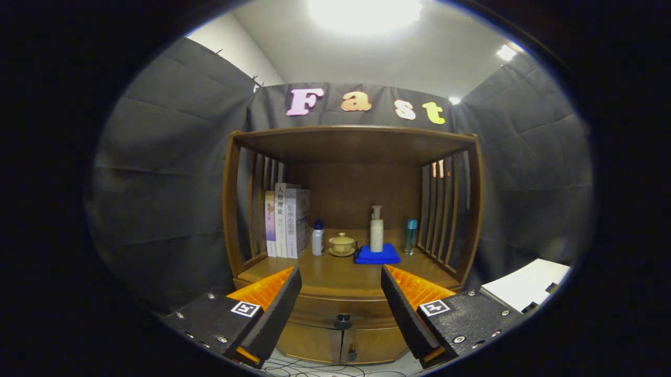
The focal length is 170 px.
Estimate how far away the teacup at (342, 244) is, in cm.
52.3
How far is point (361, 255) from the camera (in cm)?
48.3
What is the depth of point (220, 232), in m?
0.781
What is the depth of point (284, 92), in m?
1.126
